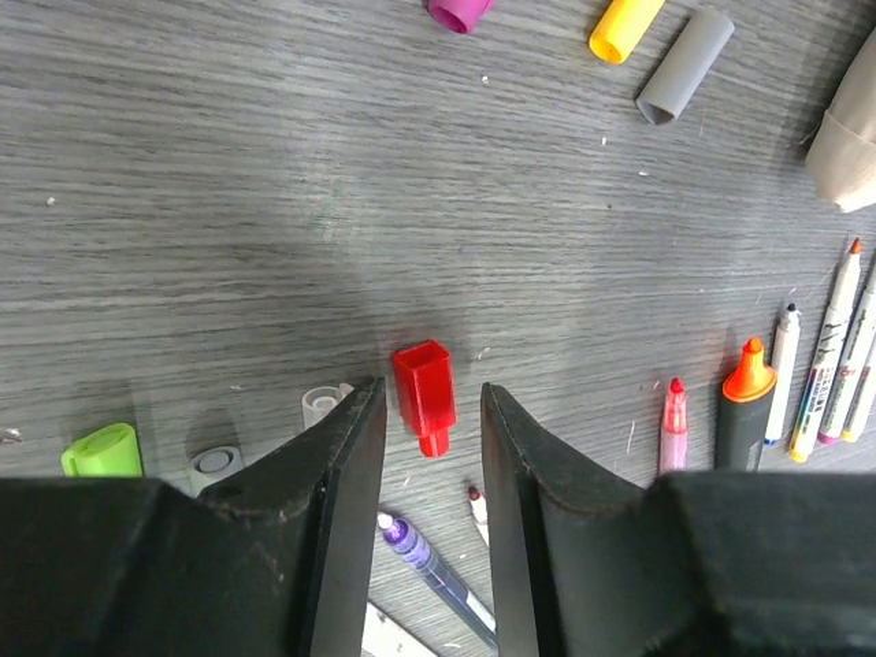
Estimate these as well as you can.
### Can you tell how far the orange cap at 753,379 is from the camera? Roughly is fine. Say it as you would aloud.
two hundred thirty millimetres

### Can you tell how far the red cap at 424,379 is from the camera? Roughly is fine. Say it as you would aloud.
one hundred forty-five millimetres

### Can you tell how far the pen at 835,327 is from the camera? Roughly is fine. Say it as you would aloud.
two hundred sixty-five millimetres

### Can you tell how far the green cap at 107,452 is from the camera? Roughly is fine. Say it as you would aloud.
one hundred eleven millimetres

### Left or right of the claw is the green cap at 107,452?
left

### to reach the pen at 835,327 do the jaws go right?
yes

